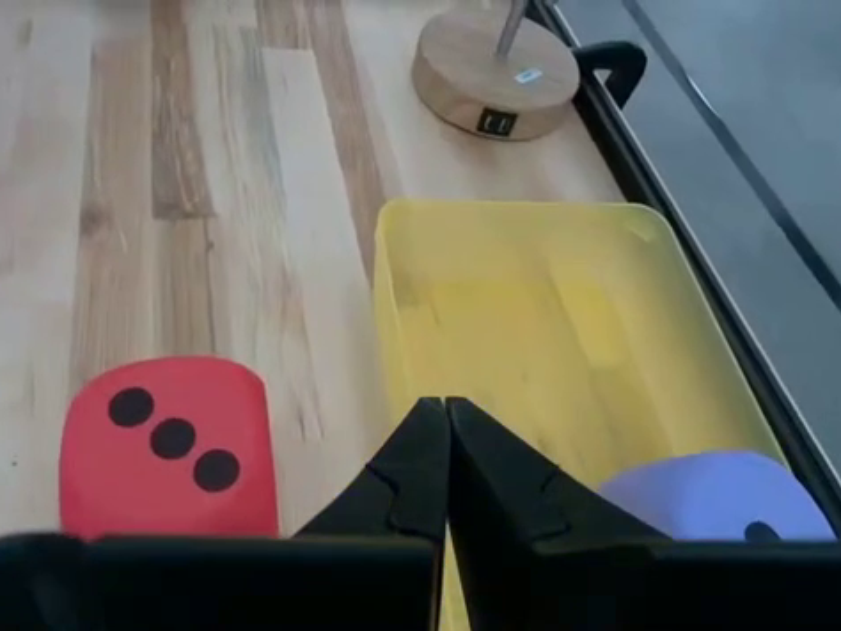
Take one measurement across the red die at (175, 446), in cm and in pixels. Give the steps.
Actual size ≈ 7.7 cm
Edge pixels: (63, 449), (270, 444)
Apparent size = √((270 - 63)² + (449 - 444)²) = 207 px
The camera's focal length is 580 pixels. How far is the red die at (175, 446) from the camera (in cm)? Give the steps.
Distance from the camera = focal length · actual size / apparent size = 580 · 7.7 / 207 = 21.6 cm
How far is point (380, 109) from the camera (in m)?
0.47
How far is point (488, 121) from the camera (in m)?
0.46
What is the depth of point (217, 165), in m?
0.41
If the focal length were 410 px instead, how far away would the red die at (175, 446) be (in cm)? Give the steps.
Distance from the camera = focal length · actual size / apparent size = 410 · 7.7 / 207 = 15.3 cm
